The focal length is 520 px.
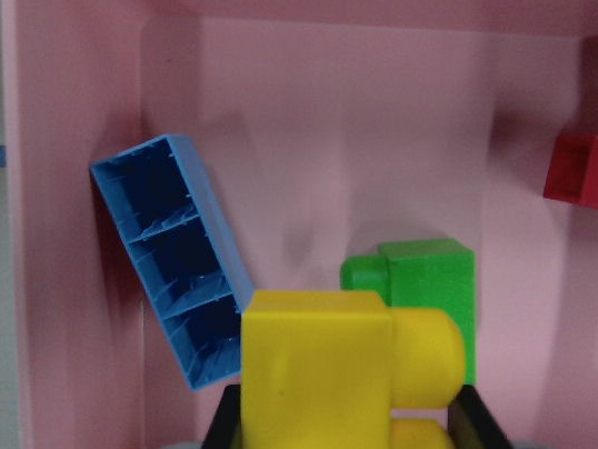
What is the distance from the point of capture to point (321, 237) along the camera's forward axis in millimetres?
250

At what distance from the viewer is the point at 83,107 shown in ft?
0.584

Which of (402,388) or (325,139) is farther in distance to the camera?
(325,139)

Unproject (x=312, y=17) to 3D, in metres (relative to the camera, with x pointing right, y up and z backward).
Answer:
(0.006, 0.090, -0.223)

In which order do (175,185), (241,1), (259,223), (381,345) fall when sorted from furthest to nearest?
(259,223), (175,185), (241,1), (381,345)

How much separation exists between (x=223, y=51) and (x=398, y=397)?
0.555 feet

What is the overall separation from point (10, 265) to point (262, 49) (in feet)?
0.516

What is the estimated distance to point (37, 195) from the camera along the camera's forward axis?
0.152m

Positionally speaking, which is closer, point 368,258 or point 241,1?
point 241,1

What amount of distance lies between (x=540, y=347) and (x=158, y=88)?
22.9 cm

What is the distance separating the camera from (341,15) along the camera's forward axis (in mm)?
217

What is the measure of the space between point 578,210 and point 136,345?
8.87 inches

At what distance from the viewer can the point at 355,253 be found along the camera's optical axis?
252mm

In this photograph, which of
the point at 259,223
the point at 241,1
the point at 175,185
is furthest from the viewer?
the point at 259,223

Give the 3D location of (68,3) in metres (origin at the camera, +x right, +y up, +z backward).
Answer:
(-0.071, 0.068, -0.161)

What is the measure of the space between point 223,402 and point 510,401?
0.190 meters

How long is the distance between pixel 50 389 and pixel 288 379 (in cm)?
8.5

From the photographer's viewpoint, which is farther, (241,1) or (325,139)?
(325,139)

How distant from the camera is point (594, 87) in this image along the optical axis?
0.792 ft

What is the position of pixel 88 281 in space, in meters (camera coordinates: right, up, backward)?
(-0.077, -0.021, -0.190)

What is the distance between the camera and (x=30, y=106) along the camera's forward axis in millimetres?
144

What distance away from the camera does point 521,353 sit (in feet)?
0.866

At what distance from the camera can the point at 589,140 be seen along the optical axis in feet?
0.731
